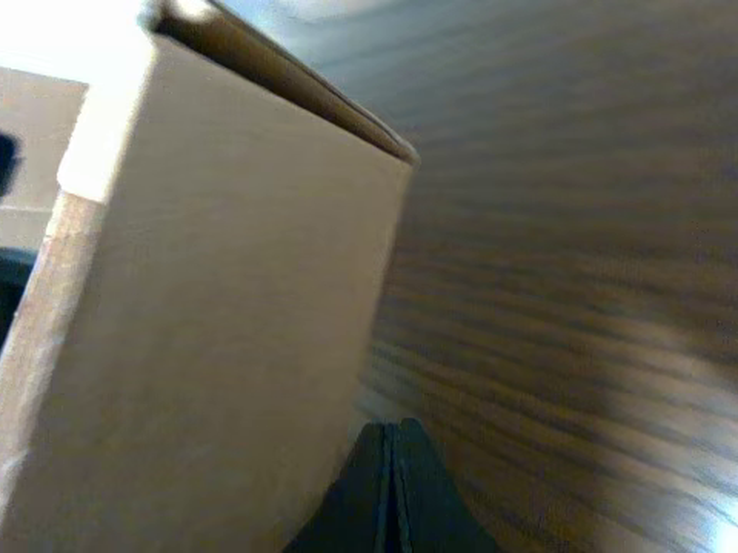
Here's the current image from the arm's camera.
Of the spot at (x=671, y=515) and the spot at (x=538, y=36), the more remote from the camera is the spot at (x=538, y=36).
Of the spot at (x=142, y=489) and the spot at (x=486, y=298), the more remote from the camera is the spot at (x=486, y=298).
Of the spot at (x=445, y=409) and the spot at (x=451, y=513), the more remote from the camera is the spot at (x=445, y=409).
The camera sees the spot at (x=435, y=301) at a depth of 161 mm.
The 3D distance between the spot at (x=445, y=409) and the spot at (x=142, y=489) comes to 111 mm.
